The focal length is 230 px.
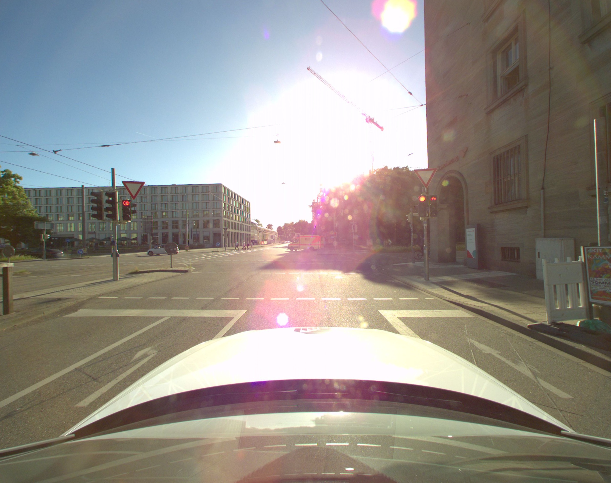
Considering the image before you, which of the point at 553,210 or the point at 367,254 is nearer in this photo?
the point at 553,210

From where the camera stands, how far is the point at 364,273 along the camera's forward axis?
11082 mm

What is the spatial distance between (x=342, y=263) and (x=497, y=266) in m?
8.50

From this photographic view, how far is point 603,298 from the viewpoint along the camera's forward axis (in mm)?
3484

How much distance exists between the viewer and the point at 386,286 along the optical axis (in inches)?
319

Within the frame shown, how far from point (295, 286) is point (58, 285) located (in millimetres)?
9171

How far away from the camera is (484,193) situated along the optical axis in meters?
9.79

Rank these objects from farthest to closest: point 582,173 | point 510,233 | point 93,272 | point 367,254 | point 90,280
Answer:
point 367,254 > point 93,272 > point 90,280 > point 510,233 > point 582,173

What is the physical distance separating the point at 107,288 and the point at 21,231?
49.8 m

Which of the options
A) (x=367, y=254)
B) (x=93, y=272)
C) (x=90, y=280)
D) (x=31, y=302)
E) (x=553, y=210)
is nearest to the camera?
(x=31, y=302)

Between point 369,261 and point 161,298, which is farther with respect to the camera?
point 369,261

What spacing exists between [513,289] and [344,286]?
15.2 feet

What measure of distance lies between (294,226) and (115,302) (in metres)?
70.7

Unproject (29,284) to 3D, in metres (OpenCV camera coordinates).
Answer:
(-11.47, 1.78, 9.34)

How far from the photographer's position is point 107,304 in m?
5.79

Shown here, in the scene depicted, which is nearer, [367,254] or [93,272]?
[93,272]

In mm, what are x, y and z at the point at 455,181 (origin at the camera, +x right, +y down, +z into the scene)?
(8495, -3405, 13333)

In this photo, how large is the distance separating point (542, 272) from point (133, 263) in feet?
76.0

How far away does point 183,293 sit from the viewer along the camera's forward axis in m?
6.95

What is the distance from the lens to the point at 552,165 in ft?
23.0

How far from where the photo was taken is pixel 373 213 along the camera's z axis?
42118 mm

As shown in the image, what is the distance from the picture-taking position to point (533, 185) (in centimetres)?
765

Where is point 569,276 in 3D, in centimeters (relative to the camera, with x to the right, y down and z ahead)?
(421, 57, 370)
